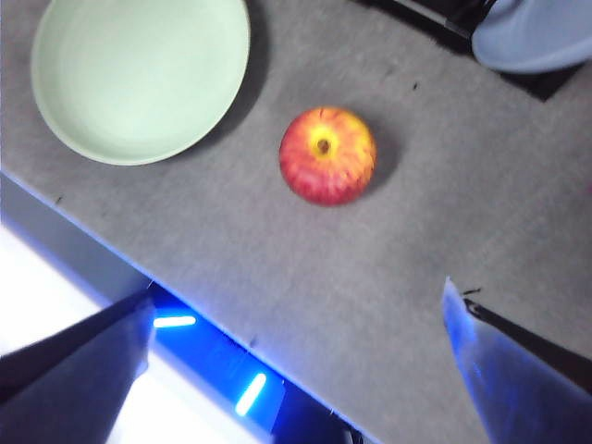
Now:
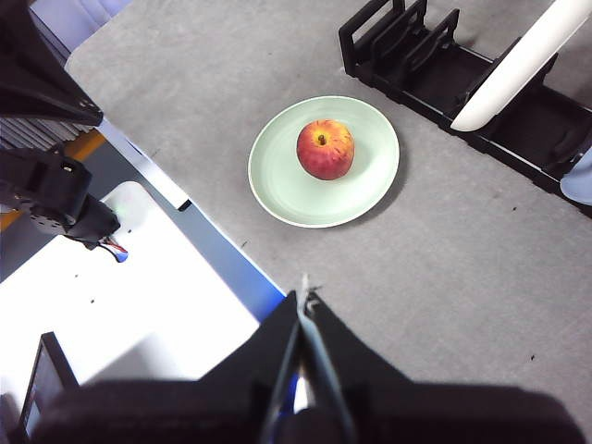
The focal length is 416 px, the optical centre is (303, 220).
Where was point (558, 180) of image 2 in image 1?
[468, 36]
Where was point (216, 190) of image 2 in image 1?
[2, 125]
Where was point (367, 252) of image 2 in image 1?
[230, 182]
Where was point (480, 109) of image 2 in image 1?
out of view
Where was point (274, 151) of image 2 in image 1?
[69, 50]
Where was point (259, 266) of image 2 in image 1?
[87, 229]
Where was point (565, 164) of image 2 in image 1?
[477, 8]
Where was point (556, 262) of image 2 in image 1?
[472, 154]
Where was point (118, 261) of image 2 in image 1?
out of view
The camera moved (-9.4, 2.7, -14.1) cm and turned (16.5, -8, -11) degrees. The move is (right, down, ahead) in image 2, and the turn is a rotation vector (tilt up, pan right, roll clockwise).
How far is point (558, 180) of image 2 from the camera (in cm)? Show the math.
Same point in image 1: (468, 36)
Lens distortion: small
Corrected for the turn = (468, 36) rotated by (-16.5, 8, 11) degrees = (546, 197)
Parallax in y = 197 - 180 = 17 px
Pixels from centre = 197 - 220 = -23 px
Depth = (focal length * move down - pixels from centre * move ahead) / parallax = (416 * 2.7 - (-23) * (-14.1)) / 17 = (1123.2 - 324.3) / 17 = 798.9 / 17 = 47.0 cm
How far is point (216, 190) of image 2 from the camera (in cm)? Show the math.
Same point in image 1: (2, 125)
Lens distortion: small
Corrected for the turn = (2, 125) rotated by (-16.5, 8, 11) degrees = (101, 205)
Parallax in x = 101 - 216 = -115 px
Pixels from centre = 101 - 303 = -202 px
Depth = (focal length * move right - pixels from centre * move ahead) / parallax = (416 * (-9.4) - (-202) * (-14.1)) / (-115) = (-3910.4 - 2848.2) / (-115) = -6758.6 / (-115) = 58.8 cm
